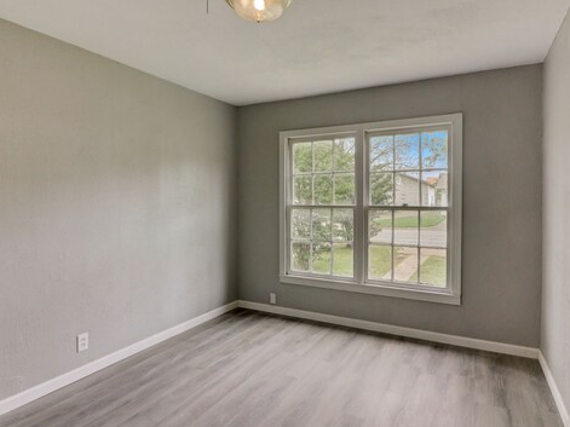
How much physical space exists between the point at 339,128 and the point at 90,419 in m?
3.36

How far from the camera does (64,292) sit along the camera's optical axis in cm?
268

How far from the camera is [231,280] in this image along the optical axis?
14.8 ft

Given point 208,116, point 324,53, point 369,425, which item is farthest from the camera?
point 208,116

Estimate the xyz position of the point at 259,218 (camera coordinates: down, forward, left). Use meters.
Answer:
(0.06, 4.46, 0.32)

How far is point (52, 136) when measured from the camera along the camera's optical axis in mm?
2602

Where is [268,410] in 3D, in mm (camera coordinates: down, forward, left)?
(1327, 2377, 115)

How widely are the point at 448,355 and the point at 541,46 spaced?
2.66 meters

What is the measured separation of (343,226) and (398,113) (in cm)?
136

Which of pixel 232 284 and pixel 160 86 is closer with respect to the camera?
pixel 160 86

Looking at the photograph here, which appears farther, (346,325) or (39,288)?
(346,325)

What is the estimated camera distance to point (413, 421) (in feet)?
7.40

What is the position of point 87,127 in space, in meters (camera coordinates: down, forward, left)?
(-0.70, 2.84, 1.60)

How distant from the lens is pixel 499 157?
3209 mm

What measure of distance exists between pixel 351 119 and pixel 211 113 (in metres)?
1.64

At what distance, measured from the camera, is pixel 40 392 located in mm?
2524

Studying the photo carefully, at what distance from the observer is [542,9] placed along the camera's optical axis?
218cm

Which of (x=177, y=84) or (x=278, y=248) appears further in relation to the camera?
(x=278, y=248)

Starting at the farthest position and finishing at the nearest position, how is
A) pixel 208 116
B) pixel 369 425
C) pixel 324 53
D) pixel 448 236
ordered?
pixel 208 116 → pixel 448 236 → pixel 324 53 → pixel 369 425

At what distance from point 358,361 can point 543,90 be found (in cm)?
279

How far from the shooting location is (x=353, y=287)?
3874 mm

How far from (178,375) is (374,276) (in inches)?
85.9

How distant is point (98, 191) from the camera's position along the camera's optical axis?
2929 mm
